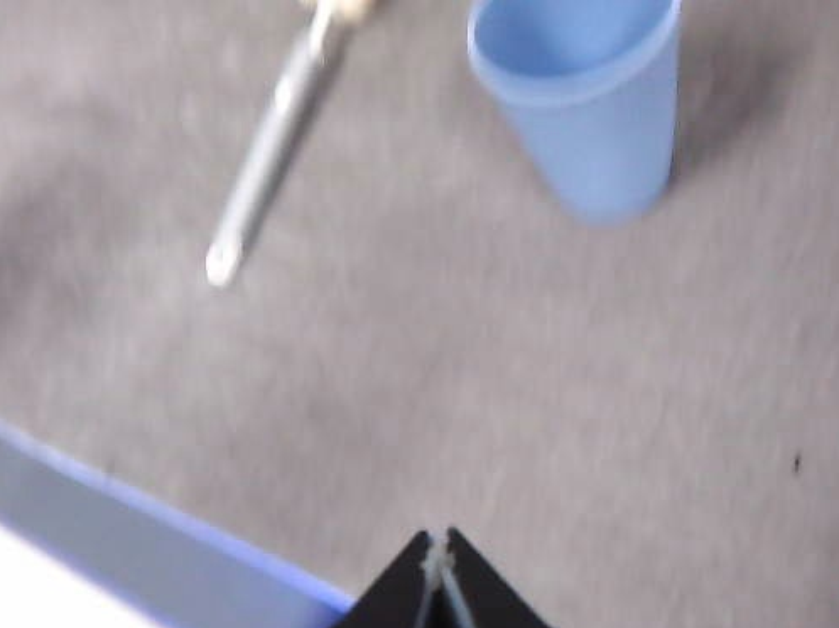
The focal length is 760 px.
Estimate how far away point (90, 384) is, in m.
0.46
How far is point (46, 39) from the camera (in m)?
0.61
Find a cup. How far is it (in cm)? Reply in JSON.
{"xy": [591, 83], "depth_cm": 27.6}
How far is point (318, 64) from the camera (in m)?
0.49
